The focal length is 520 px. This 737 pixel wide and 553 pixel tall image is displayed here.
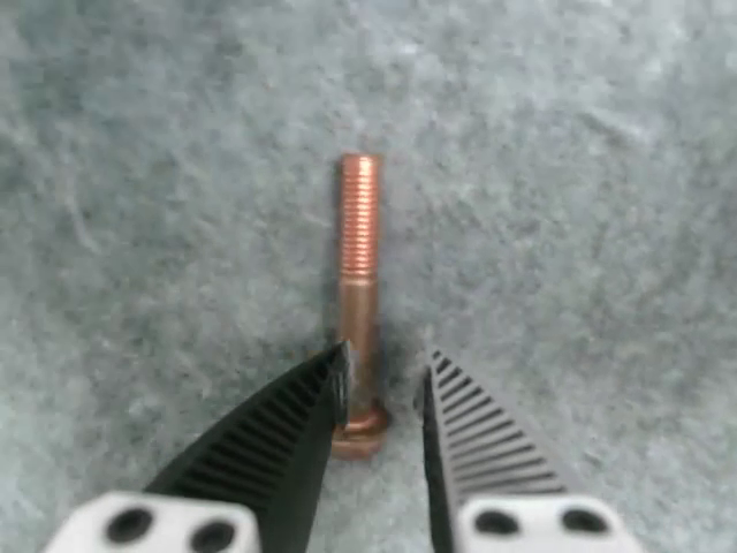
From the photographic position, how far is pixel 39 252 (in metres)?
0.14

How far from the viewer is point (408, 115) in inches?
4.55

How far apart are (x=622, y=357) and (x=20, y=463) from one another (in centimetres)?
18.5

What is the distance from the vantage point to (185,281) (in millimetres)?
138

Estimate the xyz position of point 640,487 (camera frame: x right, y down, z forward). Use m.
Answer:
(0.069, 0.053, 0.132)

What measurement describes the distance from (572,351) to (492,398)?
0.03 meters

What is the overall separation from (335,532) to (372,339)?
66 millimetres

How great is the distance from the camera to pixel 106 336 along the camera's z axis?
148 mm

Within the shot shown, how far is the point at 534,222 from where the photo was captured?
0.385 ft

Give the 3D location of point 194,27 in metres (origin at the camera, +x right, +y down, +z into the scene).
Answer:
(-0.040, -0.056, 0.118)

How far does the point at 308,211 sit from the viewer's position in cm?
12.6

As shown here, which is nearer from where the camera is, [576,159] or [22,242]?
[576,159]

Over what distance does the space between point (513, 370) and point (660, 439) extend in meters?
0.04

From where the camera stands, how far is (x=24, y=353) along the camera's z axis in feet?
0.51

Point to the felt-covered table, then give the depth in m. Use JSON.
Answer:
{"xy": [139, 173], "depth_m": 0.131}

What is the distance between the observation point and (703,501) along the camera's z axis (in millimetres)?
130

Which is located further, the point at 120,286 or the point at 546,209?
the point at 120,286

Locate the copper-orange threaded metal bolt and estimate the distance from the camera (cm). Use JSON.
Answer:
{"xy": [359, 289], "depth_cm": 12.4}
